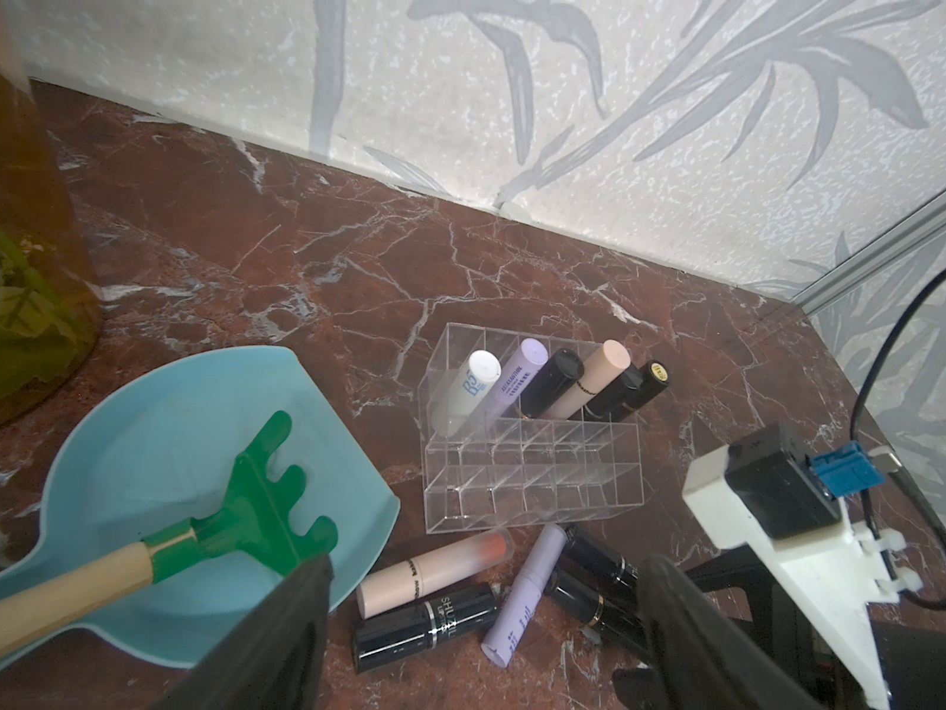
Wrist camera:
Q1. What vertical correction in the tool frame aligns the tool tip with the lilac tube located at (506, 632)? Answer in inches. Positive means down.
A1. 5.4

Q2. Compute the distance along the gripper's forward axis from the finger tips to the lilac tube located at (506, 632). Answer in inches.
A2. 2.6

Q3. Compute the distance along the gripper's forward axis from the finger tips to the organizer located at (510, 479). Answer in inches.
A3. 5.8

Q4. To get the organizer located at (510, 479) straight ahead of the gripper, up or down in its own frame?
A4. down

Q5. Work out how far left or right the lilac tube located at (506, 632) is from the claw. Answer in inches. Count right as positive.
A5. 0.5

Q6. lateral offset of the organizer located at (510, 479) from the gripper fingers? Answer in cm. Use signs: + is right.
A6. 1.9

